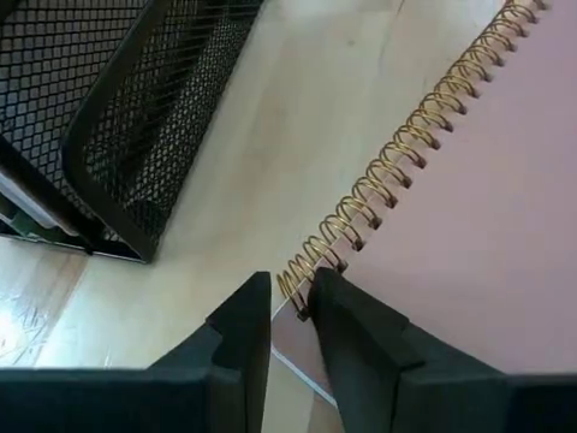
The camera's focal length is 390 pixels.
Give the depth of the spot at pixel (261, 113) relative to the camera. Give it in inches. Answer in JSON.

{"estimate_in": 4.9}

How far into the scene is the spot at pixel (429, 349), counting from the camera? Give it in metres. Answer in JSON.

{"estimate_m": 0.066}

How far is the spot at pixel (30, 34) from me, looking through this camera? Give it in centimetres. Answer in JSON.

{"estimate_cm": 10.0}

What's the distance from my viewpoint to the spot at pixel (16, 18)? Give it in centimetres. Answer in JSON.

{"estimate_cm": 9.6}

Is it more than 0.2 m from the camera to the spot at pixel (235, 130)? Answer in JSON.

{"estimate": false}

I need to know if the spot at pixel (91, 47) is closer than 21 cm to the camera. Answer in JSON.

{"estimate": true}

